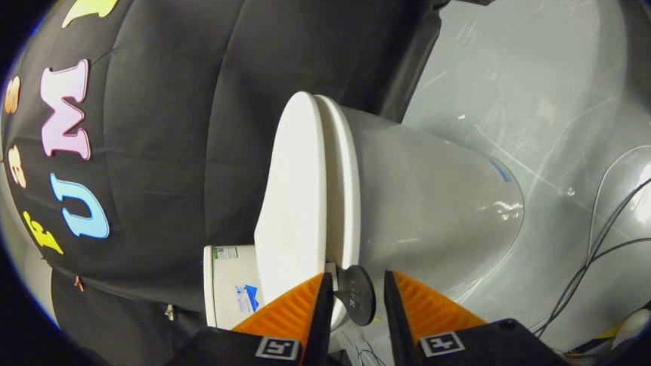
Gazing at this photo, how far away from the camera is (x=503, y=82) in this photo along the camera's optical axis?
1.217ft

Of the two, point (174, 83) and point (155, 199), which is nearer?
point (174, 83)

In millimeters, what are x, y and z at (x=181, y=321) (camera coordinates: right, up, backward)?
(-789, -830, -940)

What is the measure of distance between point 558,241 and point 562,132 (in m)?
0.209

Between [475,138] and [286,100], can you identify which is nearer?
[475,138]

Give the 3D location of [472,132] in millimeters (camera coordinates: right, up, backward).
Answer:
(313, 124, -456)

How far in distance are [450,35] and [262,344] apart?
0.786m

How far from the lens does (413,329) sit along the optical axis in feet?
0.250

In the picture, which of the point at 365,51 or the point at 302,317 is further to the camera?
the point at 365,51

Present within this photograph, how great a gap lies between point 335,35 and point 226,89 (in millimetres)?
339

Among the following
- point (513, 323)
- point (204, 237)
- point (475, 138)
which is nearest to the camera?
point (513, 323)

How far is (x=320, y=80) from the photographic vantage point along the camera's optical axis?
0.638 meters

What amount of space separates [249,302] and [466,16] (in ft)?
3.225

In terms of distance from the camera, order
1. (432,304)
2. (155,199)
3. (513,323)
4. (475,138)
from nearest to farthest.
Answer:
1. (513,323)
2. (432,304)
3. (475,138)
4. (155,199)

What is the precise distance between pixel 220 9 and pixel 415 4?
585 mm

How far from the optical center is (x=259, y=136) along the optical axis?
68.9 centimetres

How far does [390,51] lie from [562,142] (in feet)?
1.863

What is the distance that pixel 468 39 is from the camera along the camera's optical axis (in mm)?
452

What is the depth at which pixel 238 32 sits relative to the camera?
1.625 ft

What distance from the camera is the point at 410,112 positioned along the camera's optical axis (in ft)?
2.190

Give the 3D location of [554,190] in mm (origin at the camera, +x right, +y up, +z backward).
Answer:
(363, -18, -271)

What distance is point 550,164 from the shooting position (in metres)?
0.281

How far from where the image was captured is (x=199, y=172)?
2.276 feet
